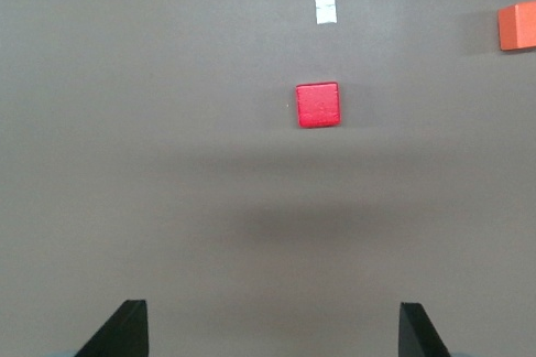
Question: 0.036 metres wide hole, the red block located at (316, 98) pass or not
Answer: No

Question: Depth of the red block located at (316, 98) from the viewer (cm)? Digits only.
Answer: 50.4

